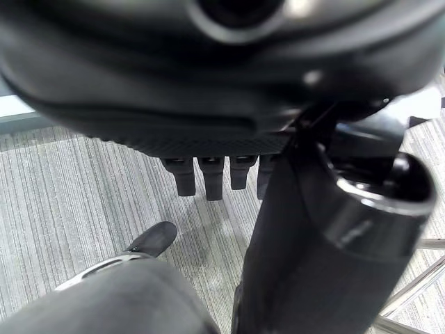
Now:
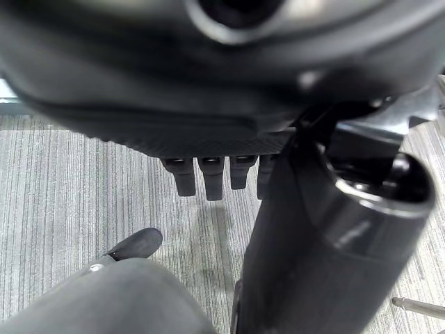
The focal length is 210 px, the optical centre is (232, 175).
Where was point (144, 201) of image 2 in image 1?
[150, 198]
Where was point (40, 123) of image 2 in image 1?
[24, 140]
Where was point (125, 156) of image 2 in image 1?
[120, 158]
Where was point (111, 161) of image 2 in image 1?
[107, 165]
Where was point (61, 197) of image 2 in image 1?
[67, 211]
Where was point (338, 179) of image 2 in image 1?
on the gripper
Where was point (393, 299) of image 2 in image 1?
hidden
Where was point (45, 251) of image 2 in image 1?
[65, 265]
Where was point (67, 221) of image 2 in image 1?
[80, 232]
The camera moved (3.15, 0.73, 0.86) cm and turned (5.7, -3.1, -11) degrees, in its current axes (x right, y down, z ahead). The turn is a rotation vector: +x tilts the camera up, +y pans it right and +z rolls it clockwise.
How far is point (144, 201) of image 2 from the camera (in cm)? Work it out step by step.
In image 1: (150, 198)
Lens distortion: small
Corrected for the turn = (150, 198) rotated by (-5.7, 3.1, 11) degrees = (157, 204)
Parallax in x = 157 - 144 = 13 px
Pixels from centre = 157 - 232 = -75 px
Depth = (focal length × move right - pixels from centre × move ahead) / parallax = (210 × 3.15 - (-75) × 0.86) / 13 = (661.5 - (-64.5)) / 13 = 726 / 13 = 55.8 cm
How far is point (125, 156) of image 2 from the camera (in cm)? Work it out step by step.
In image 1: (120, 158)
Lens distortion: small
Corrected for the turn = (120, 158) rotated by (-5.7, 3.1, 11) degrees = (138, 160)
Parallax in x = 138 - 125 = 13 px
Pixels from centre = 138 - 232 = -94 px
Depth = (focal length × move right - pixels from centre × move ahead) / parallax = (210 × 3.15 - (-94) × 0.86) / 13 = (661.5 - (-80.84)) / 13 = 742.34 / 13 = 57.1 cm
